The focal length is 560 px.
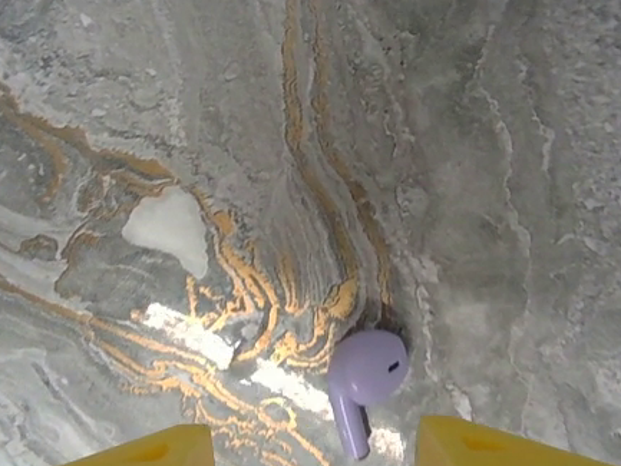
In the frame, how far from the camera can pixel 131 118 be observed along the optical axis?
12.1cm

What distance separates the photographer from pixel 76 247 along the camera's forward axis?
0.131m

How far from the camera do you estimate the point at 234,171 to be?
0.396ft

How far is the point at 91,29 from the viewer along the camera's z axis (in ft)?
0.385

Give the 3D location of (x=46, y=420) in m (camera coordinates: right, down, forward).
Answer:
(-0.069, 0.049, 0.146)

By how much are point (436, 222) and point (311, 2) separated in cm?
5.1

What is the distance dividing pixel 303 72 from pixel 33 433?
117mm

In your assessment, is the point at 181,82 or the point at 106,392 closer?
the point at 181,82

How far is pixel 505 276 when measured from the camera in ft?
0.387

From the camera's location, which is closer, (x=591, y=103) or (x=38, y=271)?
(x=591, y=103)

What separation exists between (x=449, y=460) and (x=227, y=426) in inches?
3.03

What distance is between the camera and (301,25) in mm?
111

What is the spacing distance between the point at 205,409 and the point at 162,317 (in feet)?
0.084

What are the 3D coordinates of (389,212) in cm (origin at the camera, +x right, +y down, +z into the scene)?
(1.7, -0.4, 11.8)

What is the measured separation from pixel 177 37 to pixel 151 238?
0.145 feet

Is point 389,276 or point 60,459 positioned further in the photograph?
point 60,459

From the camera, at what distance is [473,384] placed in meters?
0.125

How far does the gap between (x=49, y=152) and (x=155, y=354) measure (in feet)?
0.175

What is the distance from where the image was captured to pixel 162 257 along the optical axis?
0.128m

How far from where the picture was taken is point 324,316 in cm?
12.6

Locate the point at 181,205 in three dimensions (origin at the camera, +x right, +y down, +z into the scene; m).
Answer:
(-0.029, -0.006, 0.125)
